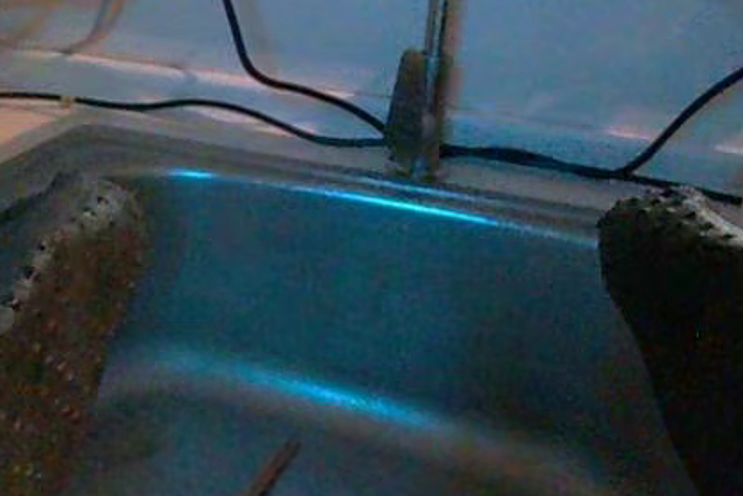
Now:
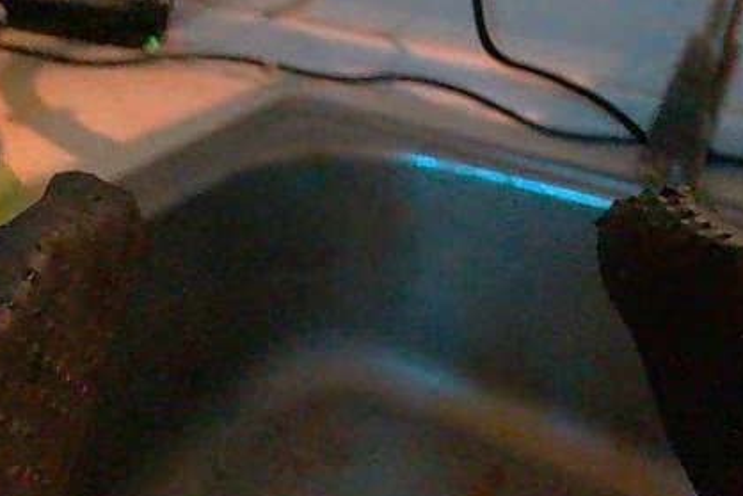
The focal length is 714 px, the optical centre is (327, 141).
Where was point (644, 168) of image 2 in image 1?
[391, 164]
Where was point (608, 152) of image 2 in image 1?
[364, 153]
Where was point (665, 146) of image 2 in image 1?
[398, 144]
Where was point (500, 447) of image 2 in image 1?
[293, 420]
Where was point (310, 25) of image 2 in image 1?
[105, 60]
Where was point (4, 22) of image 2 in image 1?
out of view
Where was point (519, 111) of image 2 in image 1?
[293, 124]
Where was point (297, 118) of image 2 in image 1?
[89, 146]
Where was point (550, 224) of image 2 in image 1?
[314, 219]
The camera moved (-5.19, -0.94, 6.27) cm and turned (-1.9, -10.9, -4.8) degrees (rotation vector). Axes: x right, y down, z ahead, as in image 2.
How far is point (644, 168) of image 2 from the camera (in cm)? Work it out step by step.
Same point in image 1: (391, 164)
Lens distortion: small
With the camera's turn undone = (391, 164) rotated by (1.9, 10.9, 4.8) degrees = (531, 152)
Disparity in x = 531 − 644 = -113 px
Pixels from centre = 531 − 327 = 204 px
Depth = (focal length × move right − pixels from centre × move ahead) ÷ disparity = (714 × (-5.19) − 204 × 6.27) ÷ (-113) = (-3705.66 − 1279.08) ÷ (-113) = -4984.74 ÷ (-113) = 44.1 cm
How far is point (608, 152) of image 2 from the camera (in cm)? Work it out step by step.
Same point in image 1: (364, 153)
Lens distortion: small
With the camera's turn undone = (364, 153) rotated by (1.9, 10.9, 4.8) degrees = (503, 138)
Disparity in x = 503 − 608 = -105 px
Pixels from centre = 503 − 327 = 176 px
Depth = (focal length × move right − pixels from centre × move ahead) ÷ disparity = (714 × (-5.19) − 176 × 6.27) ÷ (-105) = (-3705.66 − 1103.52) ÷ (-105) = -4809.18 ÷ (-105) = 45.8 cm
